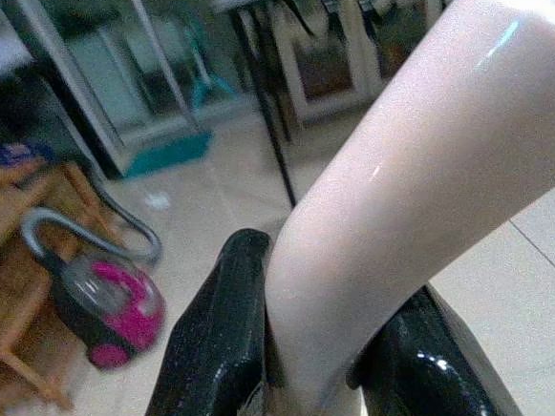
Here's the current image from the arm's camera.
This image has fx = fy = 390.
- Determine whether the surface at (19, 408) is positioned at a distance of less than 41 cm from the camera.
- No.
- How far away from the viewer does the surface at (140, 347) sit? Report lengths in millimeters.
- Approx. 972 mm.
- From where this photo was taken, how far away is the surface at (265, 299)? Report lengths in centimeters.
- Approx. 6.4 cm.
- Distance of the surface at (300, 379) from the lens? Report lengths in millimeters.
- Approx. 67 mm.
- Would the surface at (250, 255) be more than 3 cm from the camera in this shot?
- Yes.
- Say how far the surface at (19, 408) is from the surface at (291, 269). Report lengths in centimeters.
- Approx. 121.9 cm.
